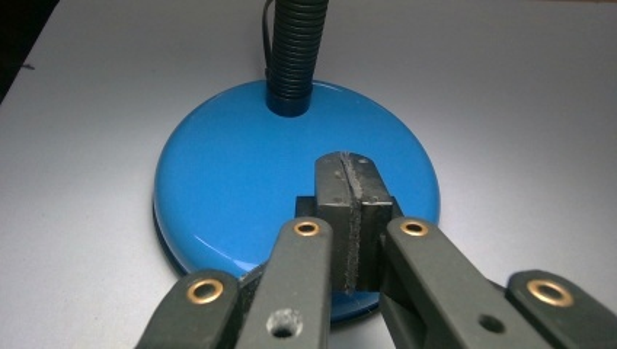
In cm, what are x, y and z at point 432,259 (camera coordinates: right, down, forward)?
(2.5, 1.7, 6.2)

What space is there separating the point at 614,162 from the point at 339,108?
204mm

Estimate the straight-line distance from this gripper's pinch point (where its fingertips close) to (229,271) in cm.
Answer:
4.9

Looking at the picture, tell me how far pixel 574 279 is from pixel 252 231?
159 millimetres

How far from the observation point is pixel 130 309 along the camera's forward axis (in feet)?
0.400

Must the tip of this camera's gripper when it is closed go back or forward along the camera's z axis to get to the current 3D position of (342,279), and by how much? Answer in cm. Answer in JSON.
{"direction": "back", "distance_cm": 3.1}

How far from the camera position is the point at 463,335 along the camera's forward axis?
0.045 m

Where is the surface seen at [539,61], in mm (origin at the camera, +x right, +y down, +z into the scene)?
(217, -105, 292)

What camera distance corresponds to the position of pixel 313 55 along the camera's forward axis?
0.145m

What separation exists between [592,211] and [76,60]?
13.62 inches

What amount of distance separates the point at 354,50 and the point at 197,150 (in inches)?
6.98

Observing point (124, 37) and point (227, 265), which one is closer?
point (227, 265)

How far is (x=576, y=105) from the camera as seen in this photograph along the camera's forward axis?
0.259 meters

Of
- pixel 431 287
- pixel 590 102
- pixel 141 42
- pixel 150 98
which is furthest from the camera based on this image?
pixel 590 102

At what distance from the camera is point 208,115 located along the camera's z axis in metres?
0.160

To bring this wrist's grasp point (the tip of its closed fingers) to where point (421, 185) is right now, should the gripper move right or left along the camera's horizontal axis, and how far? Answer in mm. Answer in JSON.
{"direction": "right", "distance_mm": 43}

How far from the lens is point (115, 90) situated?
0.660 feet

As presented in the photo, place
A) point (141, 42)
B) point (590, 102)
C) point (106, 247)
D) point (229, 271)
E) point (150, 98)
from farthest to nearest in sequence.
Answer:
point (590, 102), point (141, 42), point (150, 98), point (106, 247), point (229, 271)

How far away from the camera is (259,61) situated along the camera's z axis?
24.1 centimetres

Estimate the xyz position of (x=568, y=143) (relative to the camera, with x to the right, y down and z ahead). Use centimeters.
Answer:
(18.8, -2.2, 22.4)

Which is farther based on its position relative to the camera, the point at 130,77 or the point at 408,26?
the point at 408,26

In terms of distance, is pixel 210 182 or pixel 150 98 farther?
pixel 150 98

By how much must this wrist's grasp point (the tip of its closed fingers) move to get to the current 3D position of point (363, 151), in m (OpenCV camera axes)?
(0.017, -0.018, 0.043)

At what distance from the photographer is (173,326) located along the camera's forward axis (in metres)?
0.049

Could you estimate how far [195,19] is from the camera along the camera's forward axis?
0.270 metres

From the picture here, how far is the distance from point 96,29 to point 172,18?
0.058 meters

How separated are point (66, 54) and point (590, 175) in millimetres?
365
